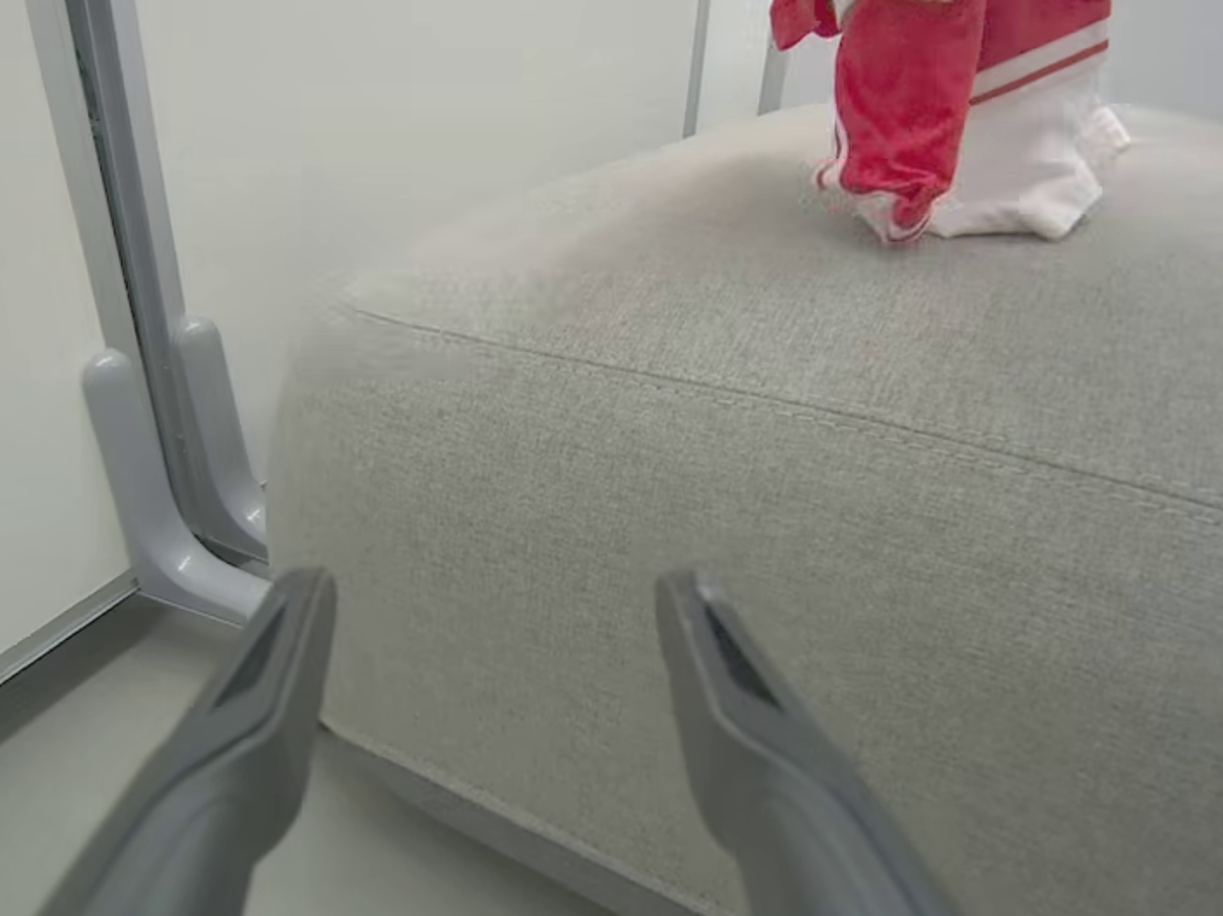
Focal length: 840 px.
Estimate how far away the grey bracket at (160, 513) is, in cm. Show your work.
Actual span ≈ 18.8 cm
Edges: (83, 384), (223, 620)
Span in the image = √((223 - 83)² + (620 - 384)²) = 274 px
Distance = focal length × actual span / span in the image = 840 × 18.8 / 274 = 57.6 cm
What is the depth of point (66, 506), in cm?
56.2
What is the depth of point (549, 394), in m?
0.31
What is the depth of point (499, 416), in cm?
31.8
